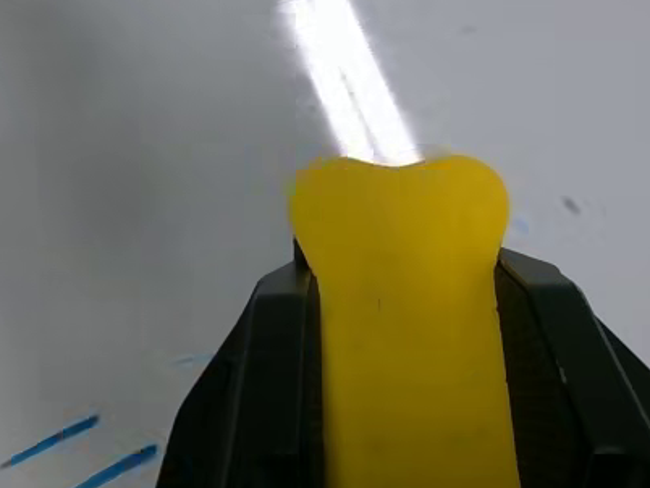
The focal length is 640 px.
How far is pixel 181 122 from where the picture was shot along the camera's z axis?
0.129m

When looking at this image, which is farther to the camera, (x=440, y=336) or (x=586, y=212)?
(x=586, y=212)

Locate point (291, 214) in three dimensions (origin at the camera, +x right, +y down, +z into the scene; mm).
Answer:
(-5, -4, 94)

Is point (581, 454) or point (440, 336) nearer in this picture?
point (581, 454)

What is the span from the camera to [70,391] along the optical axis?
0.122 m

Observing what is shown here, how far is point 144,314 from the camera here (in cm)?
12.3

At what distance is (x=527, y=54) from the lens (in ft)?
0.430

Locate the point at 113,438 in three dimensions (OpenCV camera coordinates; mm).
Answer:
(-39, 36, 121)

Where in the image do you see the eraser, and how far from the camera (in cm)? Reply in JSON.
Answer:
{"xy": [411, 367], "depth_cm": 8.3}

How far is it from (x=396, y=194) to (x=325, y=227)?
0.012 meters

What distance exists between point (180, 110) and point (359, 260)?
0.198 feet

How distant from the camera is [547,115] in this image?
0.129 m

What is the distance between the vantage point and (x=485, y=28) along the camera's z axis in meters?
0.132

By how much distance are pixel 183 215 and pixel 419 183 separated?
0.052 m

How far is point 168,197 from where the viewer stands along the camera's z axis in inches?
4.98

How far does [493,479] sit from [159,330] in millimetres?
70

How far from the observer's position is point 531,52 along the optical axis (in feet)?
0.431
